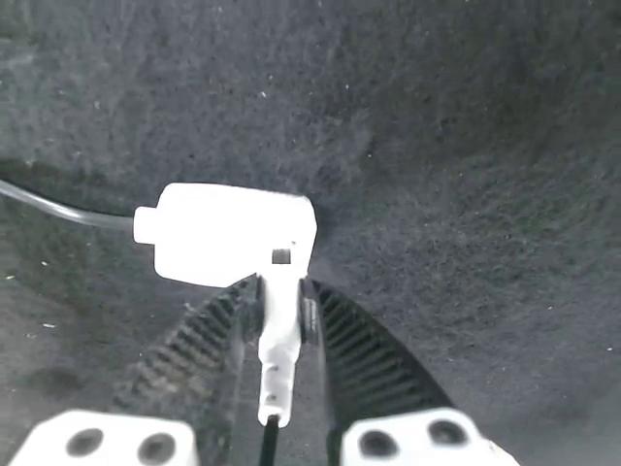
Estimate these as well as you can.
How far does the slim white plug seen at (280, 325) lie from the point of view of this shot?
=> The camera is 11.6 cm from the slim white plug seen at (280, 325).
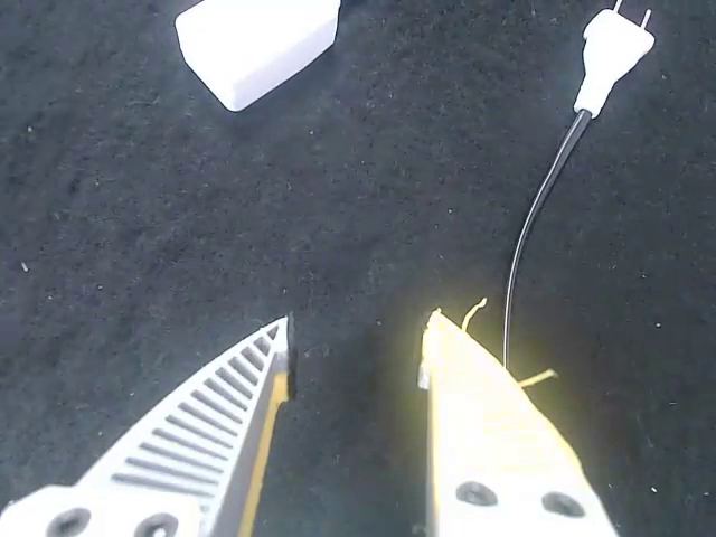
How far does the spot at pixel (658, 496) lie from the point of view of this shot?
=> The camera is 16.1 cm from the spot at pixel (658, 496).
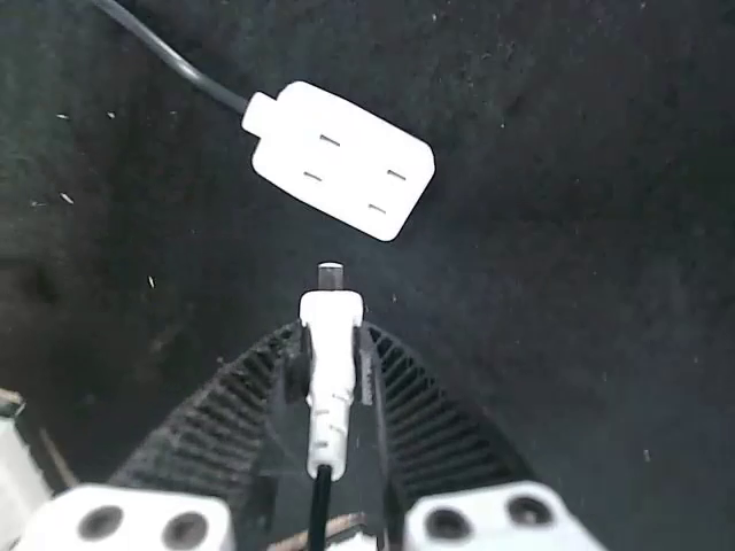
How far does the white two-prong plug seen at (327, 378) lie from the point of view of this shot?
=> The camera is 11.5 cm from the white two-prong plug seen at (327, 378).
